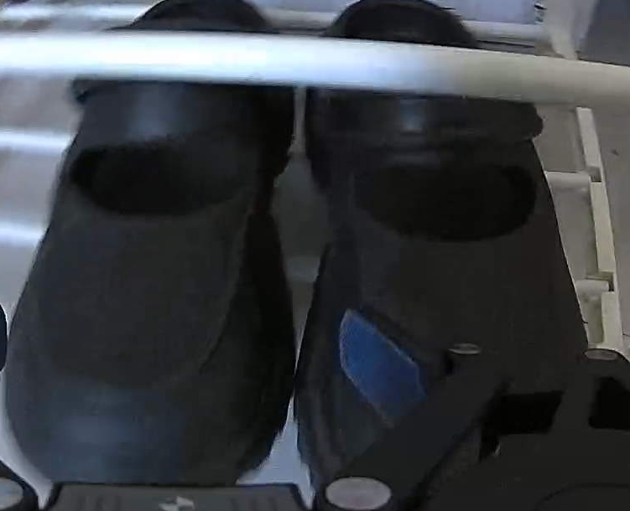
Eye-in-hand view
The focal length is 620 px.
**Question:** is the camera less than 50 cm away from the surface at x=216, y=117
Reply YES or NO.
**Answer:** YES

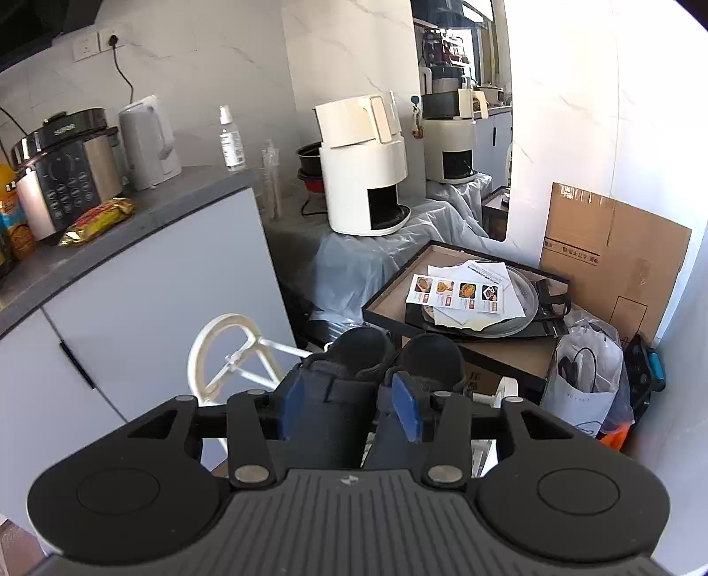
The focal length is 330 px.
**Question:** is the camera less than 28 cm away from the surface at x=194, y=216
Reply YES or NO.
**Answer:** NO

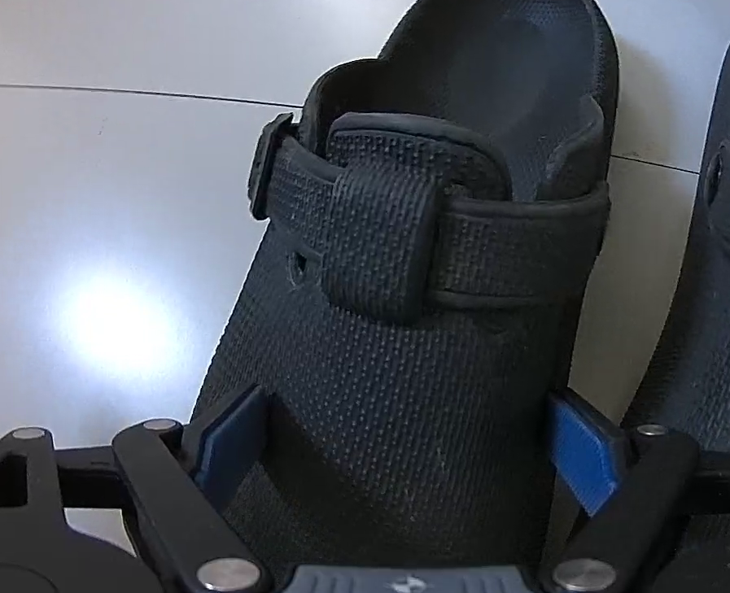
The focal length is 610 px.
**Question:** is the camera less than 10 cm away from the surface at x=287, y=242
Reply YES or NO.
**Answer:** NO

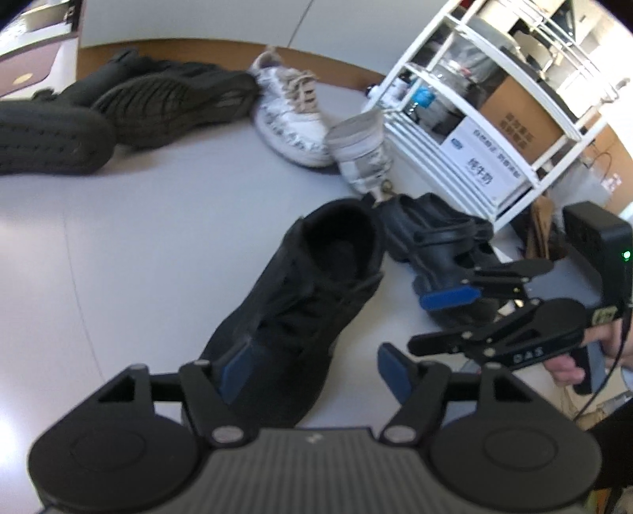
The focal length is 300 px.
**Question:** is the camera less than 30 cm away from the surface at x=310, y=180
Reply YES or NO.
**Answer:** NO

